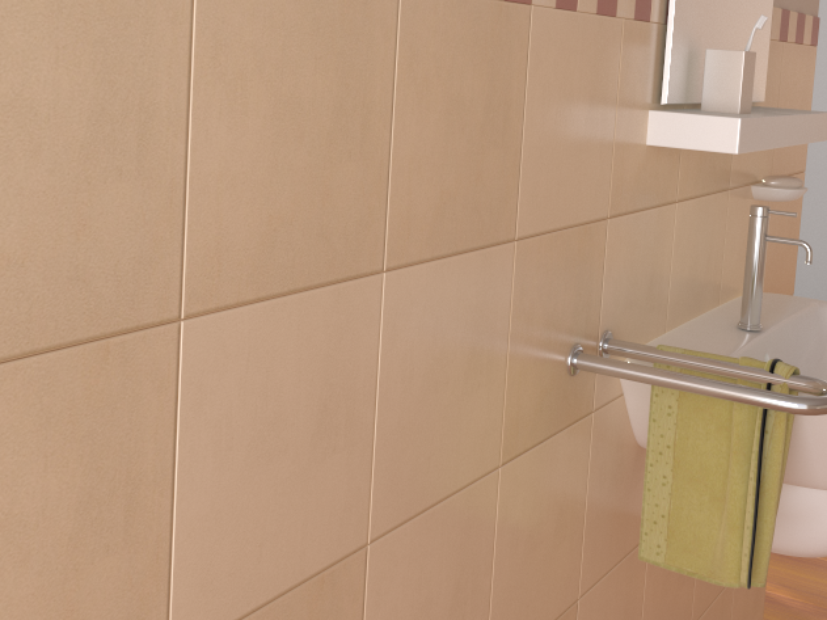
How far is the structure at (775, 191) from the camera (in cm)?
216.2
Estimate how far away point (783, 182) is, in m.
2.150
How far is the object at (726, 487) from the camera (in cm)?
153.0
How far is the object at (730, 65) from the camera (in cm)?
173.2
